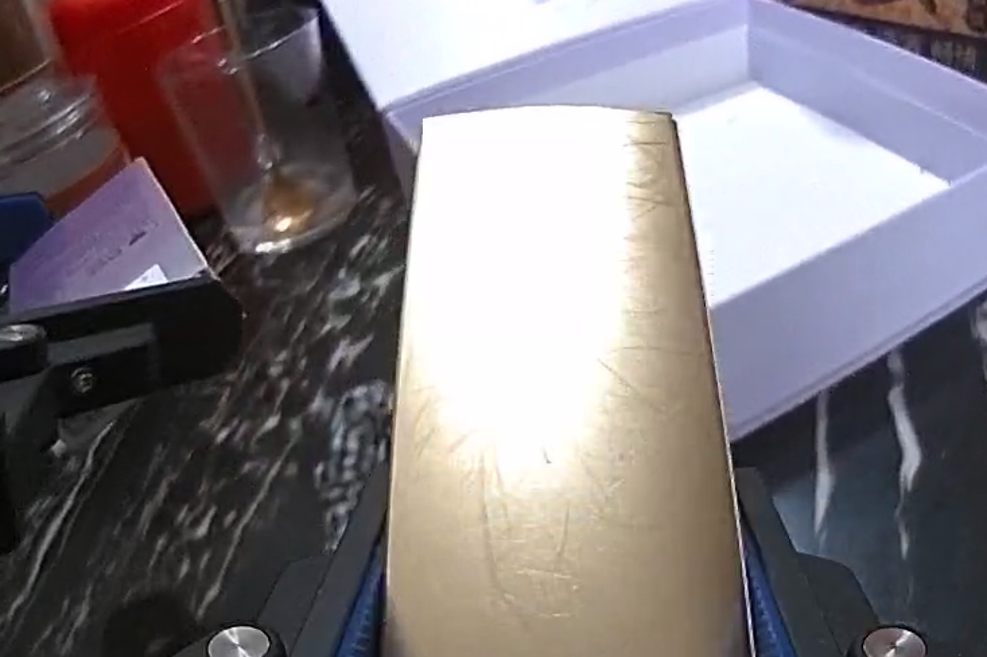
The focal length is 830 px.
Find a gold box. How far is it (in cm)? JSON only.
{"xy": [566, 597], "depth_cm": 9.3}
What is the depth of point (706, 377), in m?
0.112
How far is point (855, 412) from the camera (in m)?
0.267
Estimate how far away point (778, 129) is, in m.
0.426
